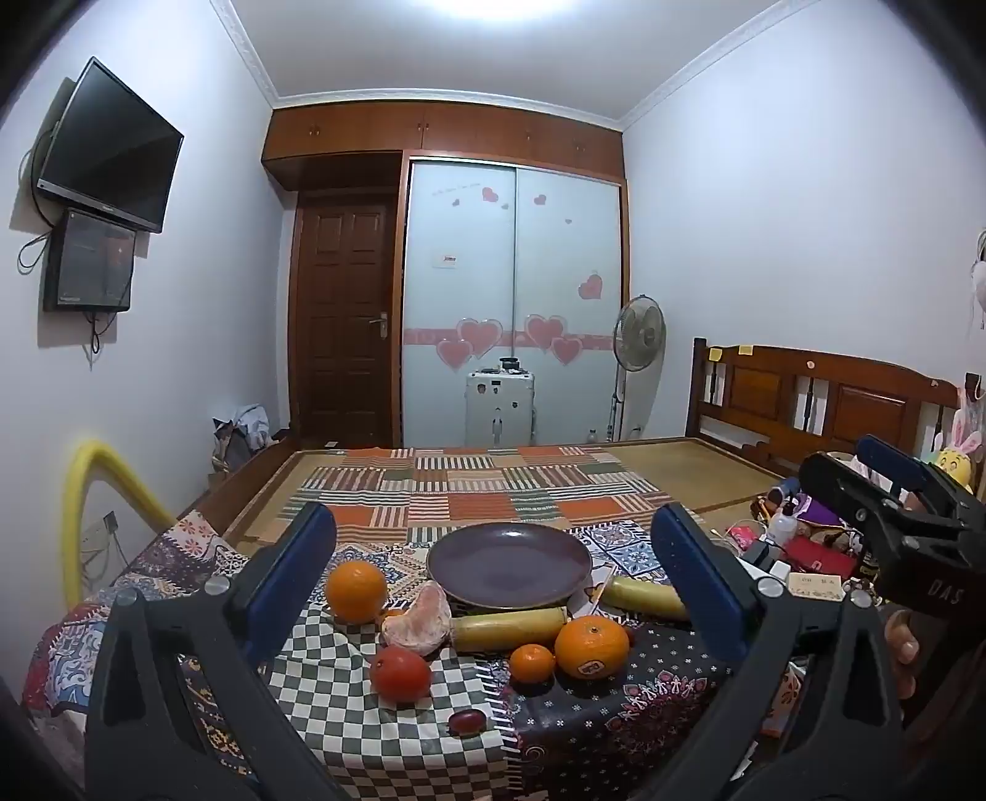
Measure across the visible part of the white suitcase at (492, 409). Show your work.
Real size ≈ 36.1 cm
Edges: (465, 409), (533, 410)
Apparent size = √((533 − 465)² + (410 − 409)²) = 68 px
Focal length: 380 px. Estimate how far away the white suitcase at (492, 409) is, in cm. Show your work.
Depth = focal length × real size / apparent size = 380 × 36.1 / 68 = 201.7 cm
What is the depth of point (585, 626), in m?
0.264
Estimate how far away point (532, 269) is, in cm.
232.3
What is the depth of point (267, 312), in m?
2.393
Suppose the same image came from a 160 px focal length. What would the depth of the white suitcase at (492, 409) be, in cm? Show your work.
Depth = focal length × real size / apparent size = 160 × 36.1 / 68 = 84.9 cm
